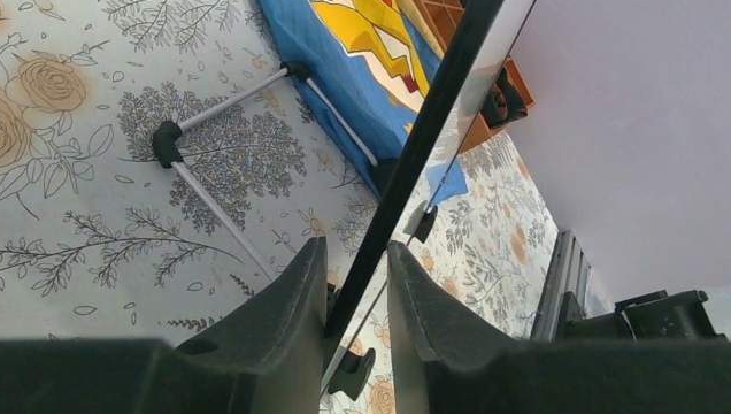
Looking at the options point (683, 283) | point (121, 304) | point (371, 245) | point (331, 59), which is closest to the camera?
point (371, 245)

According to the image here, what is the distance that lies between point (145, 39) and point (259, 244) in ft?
0.423

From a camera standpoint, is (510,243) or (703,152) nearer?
(510,243)

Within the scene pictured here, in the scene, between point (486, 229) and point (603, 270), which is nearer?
point (486, 229)

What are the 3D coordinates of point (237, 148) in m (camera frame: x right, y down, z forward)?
(-0.076, -0.035, 0.293)

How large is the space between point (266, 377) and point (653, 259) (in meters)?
0.949

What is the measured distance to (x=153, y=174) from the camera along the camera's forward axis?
0.786 feet

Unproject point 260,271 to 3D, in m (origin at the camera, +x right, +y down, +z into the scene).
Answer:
(-0.057, 0.035, 0.270)

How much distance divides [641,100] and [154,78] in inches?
30.16

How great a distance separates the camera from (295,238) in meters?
0.304

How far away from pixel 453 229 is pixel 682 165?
1.709 feet

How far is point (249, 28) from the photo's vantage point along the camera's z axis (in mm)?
350

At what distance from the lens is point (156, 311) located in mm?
215

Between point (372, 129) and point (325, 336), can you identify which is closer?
point (325, 336)

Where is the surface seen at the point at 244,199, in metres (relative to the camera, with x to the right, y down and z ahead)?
(-0.069, -0.004, 0.281)

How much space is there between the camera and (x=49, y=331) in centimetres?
17.9

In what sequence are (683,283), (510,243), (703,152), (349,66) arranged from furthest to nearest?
(683,283) > (703,152) > (510,243) > (349,66)

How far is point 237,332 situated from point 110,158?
17.9 cm

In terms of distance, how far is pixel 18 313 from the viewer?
0.570ft

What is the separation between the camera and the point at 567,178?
0.867 m

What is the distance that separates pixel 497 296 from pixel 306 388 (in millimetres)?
453

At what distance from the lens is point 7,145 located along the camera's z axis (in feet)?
0.627

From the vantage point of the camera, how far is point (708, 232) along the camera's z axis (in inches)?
31.59
